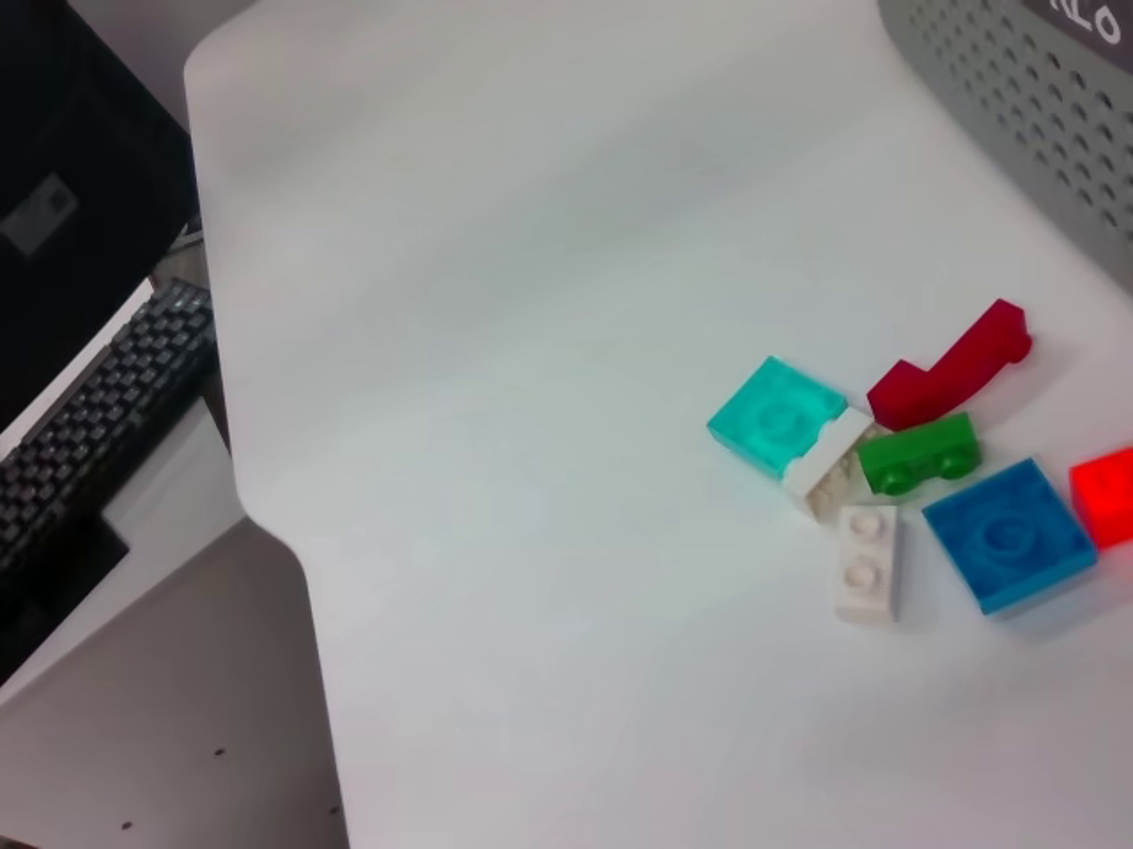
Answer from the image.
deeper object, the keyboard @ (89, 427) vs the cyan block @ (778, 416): keyboard
